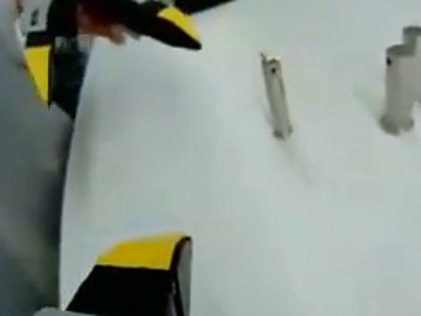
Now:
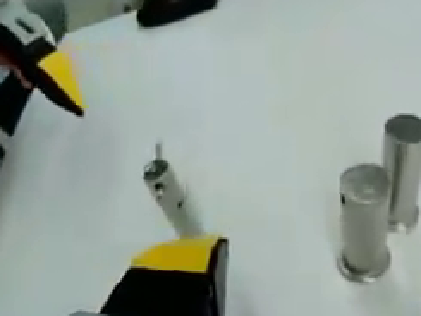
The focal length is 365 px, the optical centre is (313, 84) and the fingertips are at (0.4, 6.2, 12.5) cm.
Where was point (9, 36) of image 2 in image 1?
out of view
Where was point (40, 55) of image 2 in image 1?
[156, 10]
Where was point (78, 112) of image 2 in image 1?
[197, 47]
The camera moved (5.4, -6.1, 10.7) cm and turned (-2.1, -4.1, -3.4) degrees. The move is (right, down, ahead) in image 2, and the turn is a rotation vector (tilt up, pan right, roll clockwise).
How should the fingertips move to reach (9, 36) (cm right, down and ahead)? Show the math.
In image 1: out of view, so can't triangulate
Depth ~ 18.3 cm
Right of the camera ~ -20.8 cm
Down from the camera ~ -3.2 cm
Offset = (right, down, depth) - fingertips = (-20.8, -3.2, 18.3) - (0.4, 6.2, 12.5) = (-21.2, -9.4, 5.8) cm
Would closing now pinch that exact spot? no
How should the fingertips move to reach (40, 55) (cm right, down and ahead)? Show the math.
In image 1: (156, 10)
Lens distortion: too large to triangulate
Depth ~ 18.1 cm
Right of the camera ~ -17.1 cm
Down from the camera ~ -1.8 cm
Offset = (right, down, depth) - fingertips = (-17.1, -1.8, 18.1) - (0.4, 6.2, 12.5) = (-17.5, -8.0, 5.6) cm
Would closing now pinch that exact spot? no
